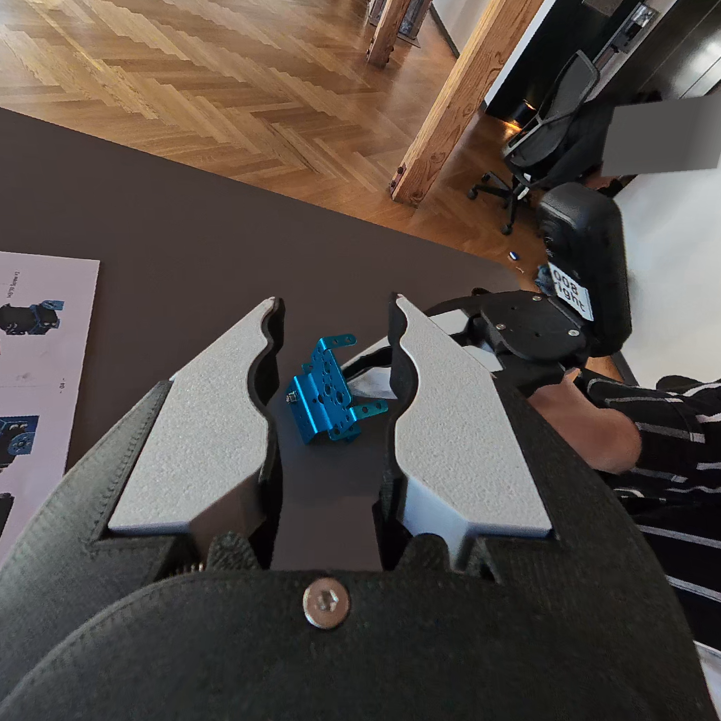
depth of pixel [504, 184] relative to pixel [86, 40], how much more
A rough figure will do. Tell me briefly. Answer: Approximately 1.1m.
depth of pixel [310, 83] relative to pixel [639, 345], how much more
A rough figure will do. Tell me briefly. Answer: Approximately 0.5m.
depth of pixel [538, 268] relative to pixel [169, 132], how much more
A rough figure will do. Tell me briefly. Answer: Approximately 0.7m.
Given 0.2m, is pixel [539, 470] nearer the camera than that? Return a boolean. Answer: true
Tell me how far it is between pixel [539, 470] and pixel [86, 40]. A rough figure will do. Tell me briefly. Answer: Straight line: 3.3m.
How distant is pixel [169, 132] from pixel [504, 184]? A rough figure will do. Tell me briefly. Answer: Roughly 2.5m in a straight line.
